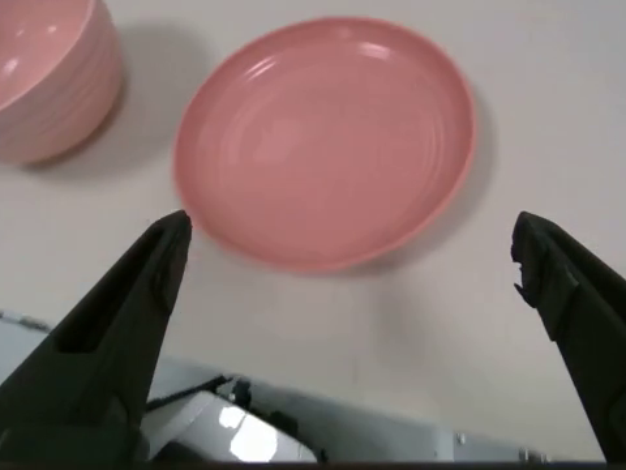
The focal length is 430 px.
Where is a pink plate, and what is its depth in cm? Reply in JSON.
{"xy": [327, 137], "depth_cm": 24.8}
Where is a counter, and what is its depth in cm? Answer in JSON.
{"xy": [601, 157], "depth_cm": 21.0}
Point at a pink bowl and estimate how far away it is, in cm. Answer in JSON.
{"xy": [1, 65], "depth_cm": 29.8}
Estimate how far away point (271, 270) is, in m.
0.220
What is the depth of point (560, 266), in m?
0.099
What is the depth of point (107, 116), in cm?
29.3
